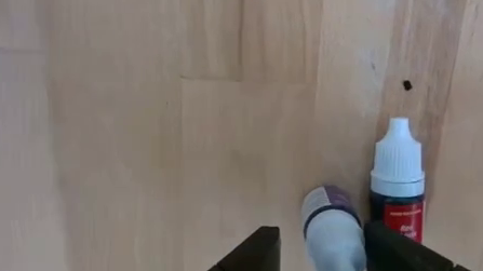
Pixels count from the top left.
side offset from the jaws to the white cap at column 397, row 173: 1.0 in right
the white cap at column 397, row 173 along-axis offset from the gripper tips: 0.5 in
